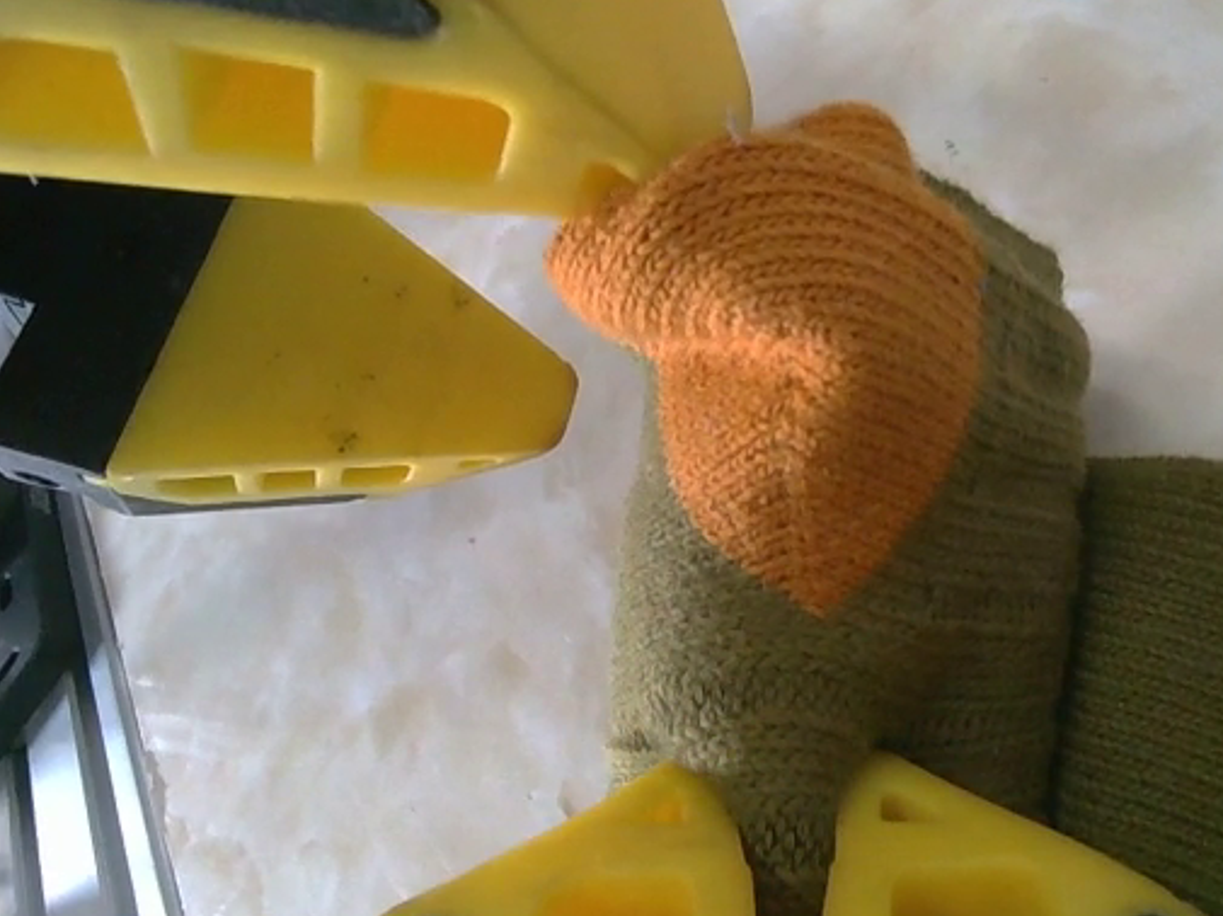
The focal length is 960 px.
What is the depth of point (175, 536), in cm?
26.4
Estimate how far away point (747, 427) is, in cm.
8.0
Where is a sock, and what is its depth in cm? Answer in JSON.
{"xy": [848, 558], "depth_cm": 8.2}
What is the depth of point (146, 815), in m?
0.22
